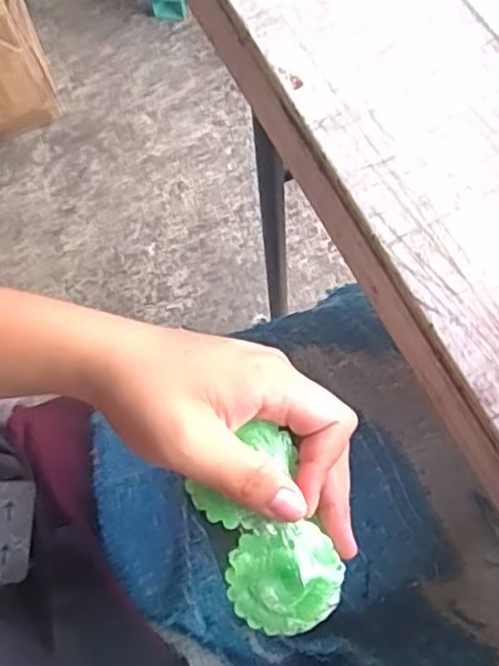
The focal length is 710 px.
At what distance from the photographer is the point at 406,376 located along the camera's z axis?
448 millimetres

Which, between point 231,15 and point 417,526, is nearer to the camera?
point 231,15

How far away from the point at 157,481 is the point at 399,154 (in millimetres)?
231

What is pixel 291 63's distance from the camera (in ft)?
1.148

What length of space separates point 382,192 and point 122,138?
92.9 centimetres

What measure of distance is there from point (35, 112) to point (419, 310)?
960 millimetres

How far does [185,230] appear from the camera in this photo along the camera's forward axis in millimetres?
1131

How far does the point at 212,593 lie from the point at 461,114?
0.991 feet

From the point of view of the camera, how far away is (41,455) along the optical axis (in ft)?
1.450

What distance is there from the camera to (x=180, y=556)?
1.354ft

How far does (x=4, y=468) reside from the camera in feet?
1.210

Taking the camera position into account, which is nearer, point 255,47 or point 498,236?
point 498,236

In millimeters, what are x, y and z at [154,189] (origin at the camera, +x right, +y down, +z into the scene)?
(-146, -222, 1153)

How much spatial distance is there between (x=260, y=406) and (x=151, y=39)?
109.9 centimetres

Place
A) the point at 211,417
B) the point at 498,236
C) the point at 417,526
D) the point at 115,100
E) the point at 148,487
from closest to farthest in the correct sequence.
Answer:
the point at 211,417
the point at 498,236
the point at 148,487
the point at 417,526
the point at 115,100

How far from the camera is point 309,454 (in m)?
0.294

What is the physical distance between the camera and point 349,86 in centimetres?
34.5

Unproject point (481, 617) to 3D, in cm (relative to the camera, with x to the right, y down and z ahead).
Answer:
(14.9, 18.2, 43.6)

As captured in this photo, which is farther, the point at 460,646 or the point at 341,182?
the point at 460,646

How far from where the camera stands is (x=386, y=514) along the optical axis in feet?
1.493

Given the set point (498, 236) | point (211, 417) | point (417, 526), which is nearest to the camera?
point (211, 417)

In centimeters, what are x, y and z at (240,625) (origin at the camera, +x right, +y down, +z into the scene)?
(-0.5, 18.1, 43.1)

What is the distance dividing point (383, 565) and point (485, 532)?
0.278 feet
